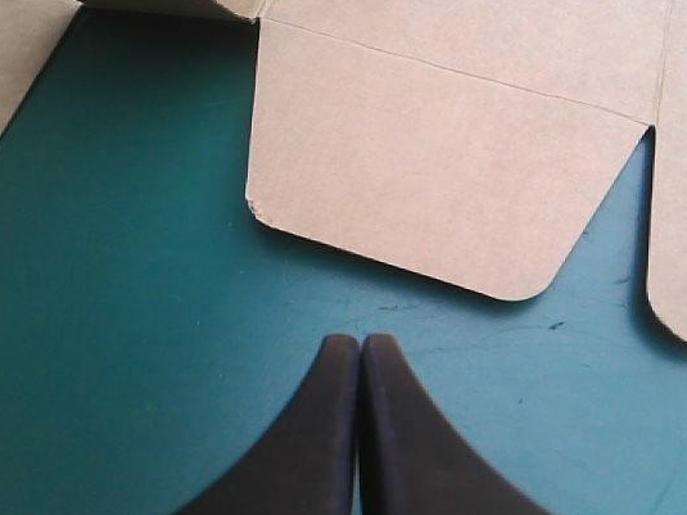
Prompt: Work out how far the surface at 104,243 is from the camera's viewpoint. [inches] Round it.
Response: 10 in

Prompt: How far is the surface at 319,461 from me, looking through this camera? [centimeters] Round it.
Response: 8 cm

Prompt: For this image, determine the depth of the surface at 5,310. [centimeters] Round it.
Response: 25 cm

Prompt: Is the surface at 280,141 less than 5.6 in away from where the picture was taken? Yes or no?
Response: no

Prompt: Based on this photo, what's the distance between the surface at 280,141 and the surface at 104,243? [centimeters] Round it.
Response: 8 cm

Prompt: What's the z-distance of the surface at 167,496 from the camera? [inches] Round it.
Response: 9 in

